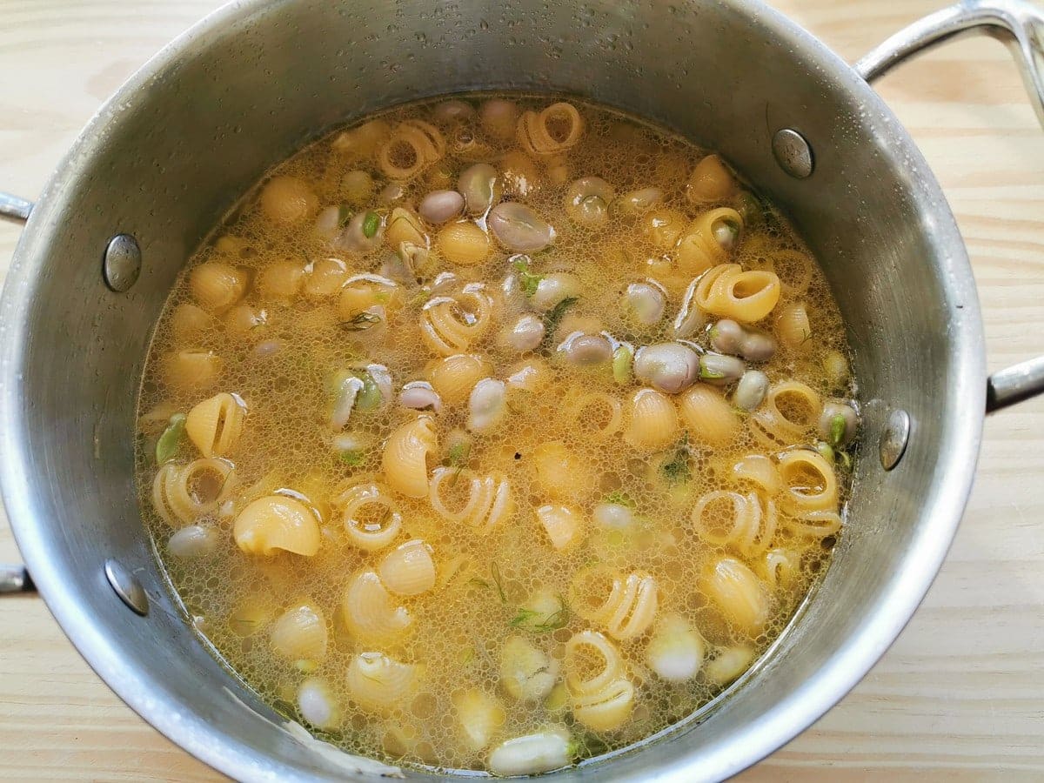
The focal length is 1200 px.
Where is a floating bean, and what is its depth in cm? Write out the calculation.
Location: (667, 366)
Opposite edges: (635, 362), (699, 370)
Size in pixels = sqrt((699 - 635)**2 + (370 - 362)**2) = 64 px
Physical size ~ 1.8 cm
Depth = focal length * physical size / size in pixels = 1200 * 1.8 / 64 = 33.8 cm
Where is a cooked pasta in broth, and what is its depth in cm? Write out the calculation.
Location: (497, 434)
Opposite edges: (147, 518), (841, 351)
Size in pixels = sqrt((841 - 147)**2 + (518 - 351)**2) = 714 px
Physical size ~ 20.3 cm
Depth = focal length * physical size / size in pixels = 1200 * 20.3 / 714 = 34.1 cm
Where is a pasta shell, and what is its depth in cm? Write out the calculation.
Location: (615, 600)
Opposite edges: (570, 585), (656, 612)
Size in pixels = sqrt((656 - 570)**2 + (612 - 585)**2) = 90 px
Physical size ~ 2.4 cm
Depth = focal length * physical size / size in pixels = 1200 * 2.4 / 90 = 32.0 cm
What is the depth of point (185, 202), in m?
0.35
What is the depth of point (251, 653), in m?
0.33
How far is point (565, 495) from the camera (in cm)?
33.6
